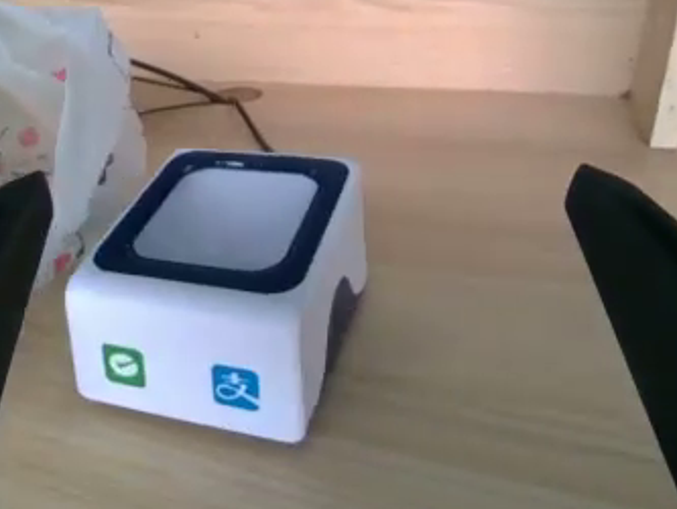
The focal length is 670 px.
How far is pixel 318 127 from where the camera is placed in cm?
53.1

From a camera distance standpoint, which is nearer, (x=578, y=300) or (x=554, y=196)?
(x=578, y=300)

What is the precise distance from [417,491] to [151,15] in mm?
543

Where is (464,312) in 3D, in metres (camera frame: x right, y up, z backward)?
(0.059, -0.027, -0.326)

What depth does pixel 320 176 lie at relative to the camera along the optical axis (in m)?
0.292

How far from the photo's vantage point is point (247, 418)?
25.0 centimetres

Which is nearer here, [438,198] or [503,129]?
[438,198]

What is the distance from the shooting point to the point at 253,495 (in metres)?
0.242

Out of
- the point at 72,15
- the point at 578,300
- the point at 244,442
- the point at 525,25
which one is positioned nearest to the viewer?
the point at 244,442

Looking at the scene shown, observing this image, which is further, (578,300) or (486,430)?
(578,300)

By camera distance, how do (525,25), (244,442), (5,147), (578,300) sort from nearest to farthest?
(244,442) → (578,300) → (5,147) → (525,25)

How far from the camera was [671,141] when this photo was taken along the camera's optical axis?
461mm

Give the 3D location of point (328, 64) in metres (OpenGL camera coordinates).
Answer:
(-0.010, 0.176, -0.608)

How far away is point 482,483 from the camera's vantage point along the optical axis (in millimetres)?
246

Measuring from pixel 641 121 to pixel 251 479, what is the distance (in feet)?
1.288

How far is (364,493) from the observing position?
24.3 cm

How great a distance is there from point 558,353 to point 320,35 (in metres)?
0.397

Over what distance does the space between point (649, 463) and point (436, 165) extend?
0.251 m

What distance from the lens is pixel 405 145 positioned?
0.492 m

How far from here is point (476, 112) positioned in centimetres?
53.9

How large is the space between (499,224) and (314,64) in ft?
0.966

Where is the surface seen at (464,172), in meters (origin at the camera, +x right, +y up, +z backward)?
(0.083, 0.055, -0.452)

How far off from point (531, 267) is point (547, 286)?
17 millimetres
